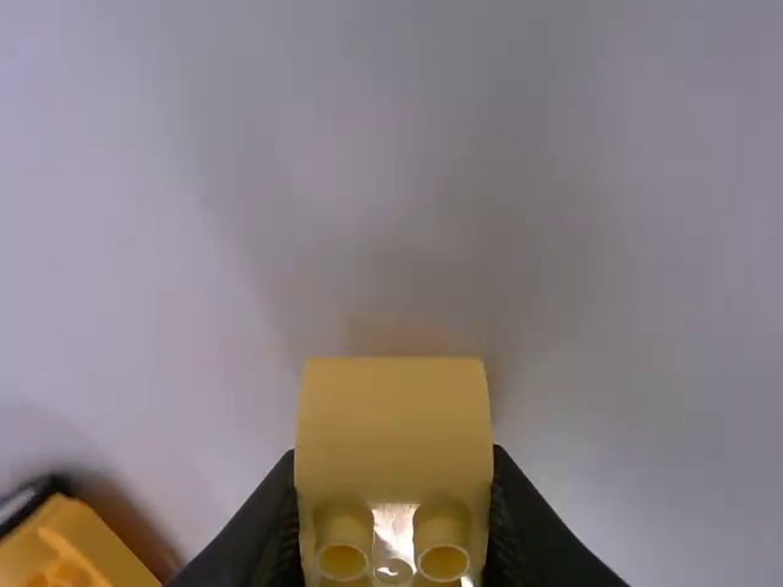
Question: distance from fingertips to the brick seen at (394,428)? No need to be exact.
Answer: 2 cm

